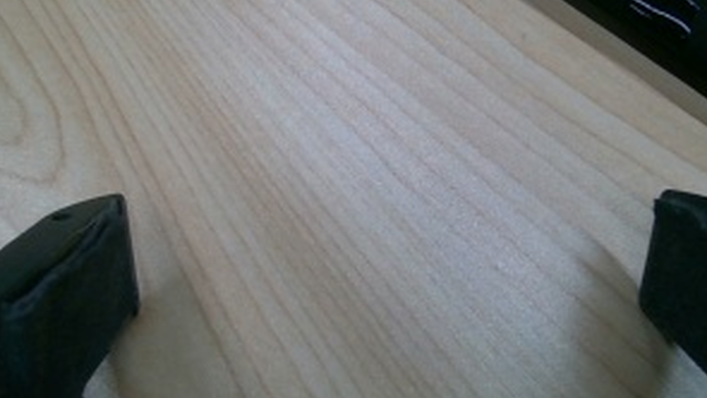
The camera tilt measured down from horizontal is 66°.
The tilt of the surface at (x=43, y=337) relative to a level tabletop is 89°.
